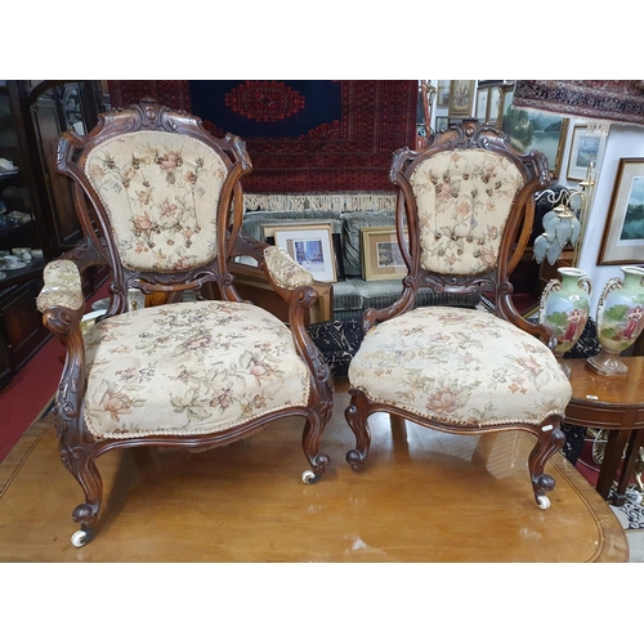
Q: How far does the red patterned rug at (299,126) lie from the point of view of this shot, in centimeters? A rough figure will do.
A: 268
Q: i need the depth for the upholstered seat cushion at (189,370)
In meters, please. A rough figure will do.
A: 1.67
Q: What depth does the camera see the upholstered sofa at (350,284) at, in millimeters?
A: 2981
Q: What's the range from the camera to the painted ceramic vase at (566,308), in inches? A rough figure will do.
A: 82
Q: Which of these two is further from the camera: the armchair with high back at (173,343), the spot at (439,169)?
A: spot at (439,169)
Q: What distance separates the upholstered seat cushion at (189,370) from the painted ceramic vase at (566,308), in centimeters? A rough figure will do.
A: 115
